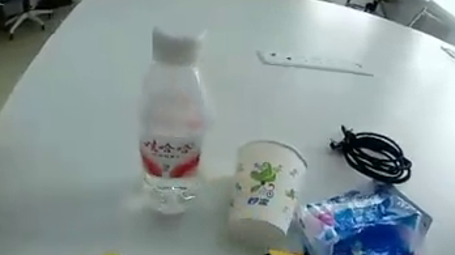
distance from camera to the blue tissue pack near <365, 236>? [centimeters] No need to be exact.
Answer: It's roughly 21 centimeters from the lens.
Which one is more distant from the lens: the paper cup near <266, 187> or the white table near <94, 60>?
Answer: The white table is further.
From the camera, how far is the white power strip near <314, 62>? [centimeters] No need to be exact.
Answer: I'd estimate 53 centimeters.
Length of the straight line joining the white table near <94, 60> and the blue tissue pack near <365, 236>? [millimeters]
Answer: That's roughly 480 millimeters.
